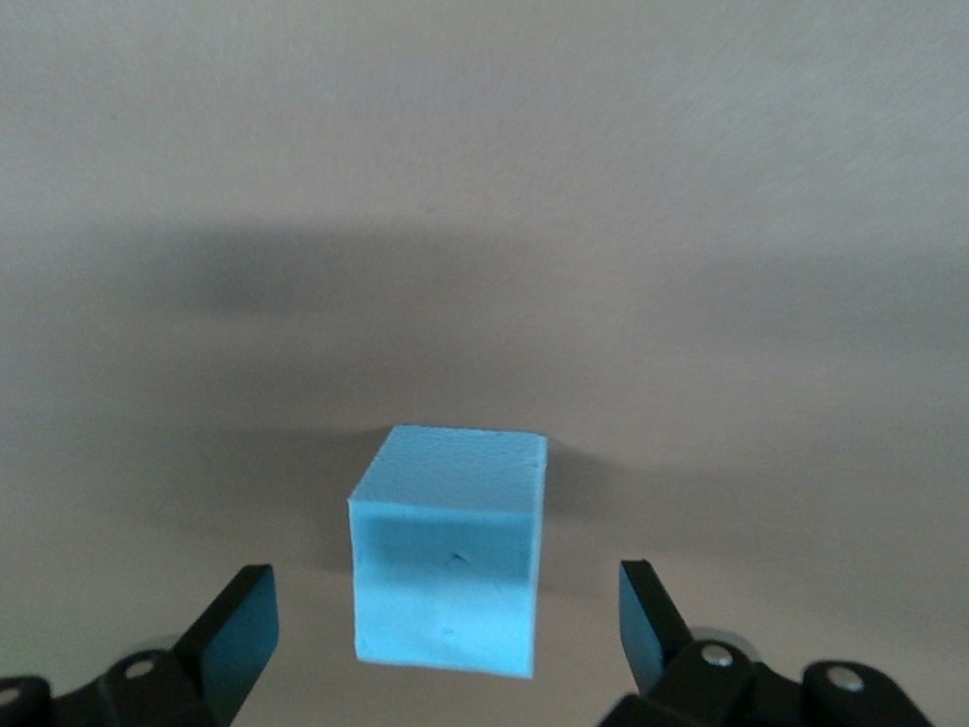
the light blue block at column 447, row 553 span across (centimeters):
5.5
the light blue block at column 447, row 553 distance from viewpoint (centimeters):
16.8
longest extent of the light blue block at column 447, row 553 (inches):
3.1
